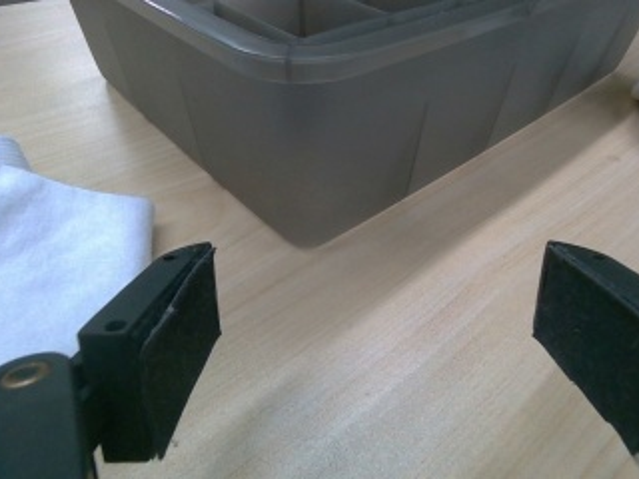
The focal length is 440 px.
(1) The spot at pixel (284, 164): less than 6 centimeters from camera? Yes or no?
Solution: no
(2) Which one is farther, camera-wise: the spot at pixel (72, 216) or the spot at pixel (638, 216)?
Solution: the spot at pixel (638, 216)
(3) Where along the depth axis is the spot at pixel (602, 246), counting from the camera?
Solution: 17.3 centimeters
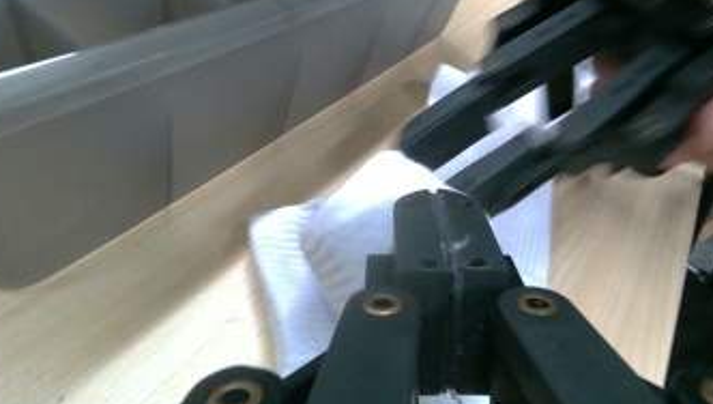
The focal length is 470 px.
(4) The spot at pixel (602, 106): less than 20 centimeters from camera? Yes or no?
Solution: yes
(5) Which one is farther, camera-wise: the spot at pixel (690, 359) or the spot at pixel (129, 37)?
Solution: the spot at pixel (690, 359)
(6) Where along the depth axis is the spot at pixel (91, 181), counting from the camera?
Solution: 13.4 centimeters
